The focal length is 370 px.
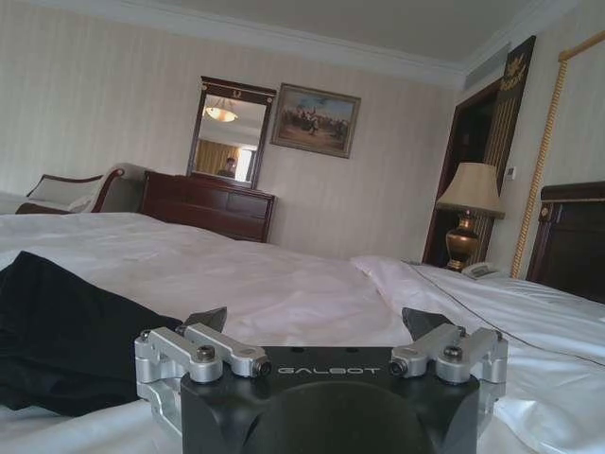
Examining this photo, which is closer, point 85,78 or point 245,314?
point 245,314

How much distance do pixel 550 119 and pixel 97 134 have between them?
12.611 ft

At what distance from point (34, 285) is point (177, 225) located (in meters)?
1.170

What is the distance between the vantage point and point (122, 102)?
3.689 m

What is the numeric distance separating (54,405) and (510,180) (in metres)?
2.700

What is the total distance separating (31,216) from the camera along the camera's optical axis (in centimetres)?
110.3

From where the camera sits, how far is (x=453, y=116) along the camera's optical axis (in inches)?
144.81

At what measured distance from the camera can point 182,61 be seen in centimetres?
366.8

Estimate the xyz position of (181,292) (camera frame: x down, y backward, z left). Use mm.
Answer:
(120, -705, 223)

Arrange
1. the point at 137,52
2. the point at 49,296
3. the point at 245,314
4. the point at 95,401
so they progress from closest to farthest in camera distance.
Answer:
the point at 95,401 < the point at 49,296 < the point at 245,314 < the point at 137,52

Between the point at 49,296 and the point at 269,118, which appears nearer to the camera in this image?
the point at 49,296

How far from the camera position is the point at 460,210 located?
2.447 m

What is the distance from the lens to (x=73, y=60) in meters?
3.659

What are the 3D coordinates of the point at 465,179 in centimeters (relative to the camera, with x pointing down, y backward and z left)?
(-32.8, -238.8, -108.7)

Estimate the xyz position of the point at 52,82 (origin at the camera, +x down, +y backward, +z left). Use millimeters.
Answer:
(-1476, -3671, 2461)

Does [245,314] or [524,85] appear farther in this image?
[524,85]

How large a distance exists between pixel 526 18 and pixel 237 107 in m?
2.486

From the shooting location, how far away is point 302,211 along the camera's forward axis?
12.352 feet

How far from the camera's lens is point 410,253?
12.420 feet

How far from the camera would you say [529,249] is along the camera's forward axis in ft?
6.928

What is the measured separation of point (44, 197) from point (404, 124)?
362.2 cm

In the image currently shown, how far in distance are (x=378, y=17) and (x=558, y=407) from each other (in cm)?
338.2

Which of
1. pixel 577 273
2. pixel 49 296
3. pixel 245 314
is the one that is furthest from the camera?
pixel 577 273
